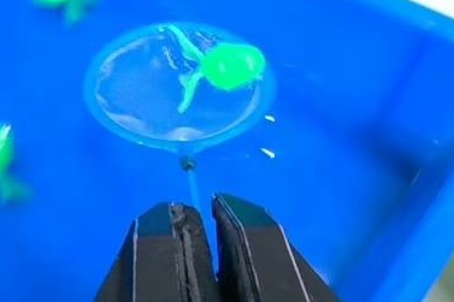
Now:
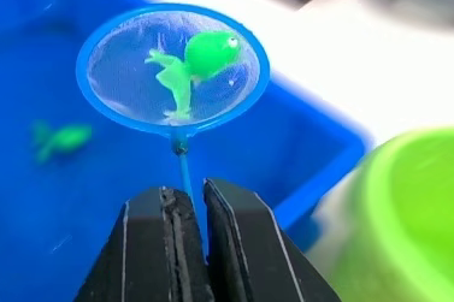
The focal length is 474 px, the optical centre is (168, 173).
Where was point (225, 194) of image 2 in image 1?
on the gripper
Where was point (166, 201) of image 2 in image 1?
on the gripper
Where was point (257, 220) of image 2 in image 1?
on the gripper
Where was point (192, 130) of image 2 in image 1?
moved
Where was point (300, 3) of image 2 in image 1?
out of view
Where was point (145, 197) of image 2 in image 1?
on the gripper
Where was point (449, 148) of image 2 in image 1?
out of view
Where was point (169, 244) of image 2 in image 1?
on the gripper
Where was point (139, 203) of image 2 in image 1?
on the gripper
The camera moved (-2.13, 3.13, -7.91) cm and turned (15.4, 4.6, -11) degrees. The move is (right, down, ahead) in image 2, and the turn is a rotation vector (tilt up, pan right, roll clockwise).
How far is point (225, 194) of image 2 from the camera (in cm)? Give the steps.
Same point in image 1: it moves with the camera, so can't triangulate
Depth by eye ≈ 8.2 cm
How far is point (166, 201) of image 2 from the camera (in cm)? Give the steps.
Same point in image 1: it moves with the camera, so can't triangulate
Depth by eye ≈ 8.0 cm
